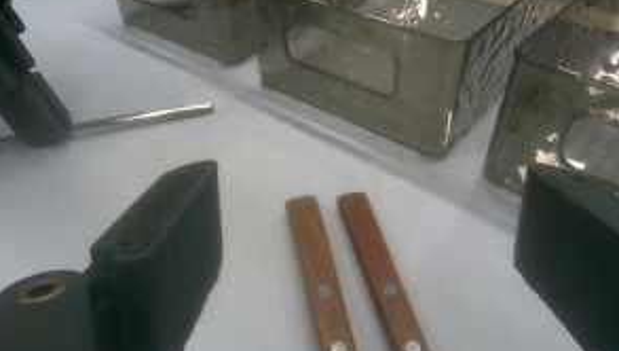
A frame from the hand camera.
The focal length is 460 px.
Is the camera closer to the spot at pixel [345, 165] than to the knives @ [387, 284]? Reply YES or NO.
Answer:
NO
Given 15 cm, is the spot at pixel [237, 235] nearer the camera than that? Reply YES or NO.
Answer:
NO
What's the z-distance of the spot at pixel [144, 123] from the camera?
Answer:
The spot at pixel [144, 123] is at a depth of 31.1 cm.
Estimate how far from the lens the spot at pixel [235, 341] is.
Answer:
Looking through the camera, the spot at pixel [235, 341] is about 19.3 cm away.
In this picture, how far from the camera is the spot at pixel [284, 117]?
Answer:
From where the picture was taken, the spot at pixel [284, 117] is about 31.1 cm away.
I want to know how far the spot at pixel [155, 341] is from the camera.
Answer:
Along the camera's viewing axis, the spot at pixel [155, 341] is 6.8 cm out.
